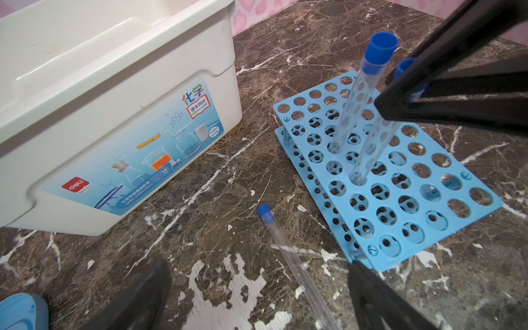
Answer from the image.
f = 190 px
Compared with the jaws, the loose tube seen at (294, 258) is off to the right.
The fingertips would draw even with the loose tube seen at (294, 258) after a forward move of 3 in.
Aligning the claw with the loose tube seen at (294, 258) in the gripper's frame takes 2 in right and 4 in down.
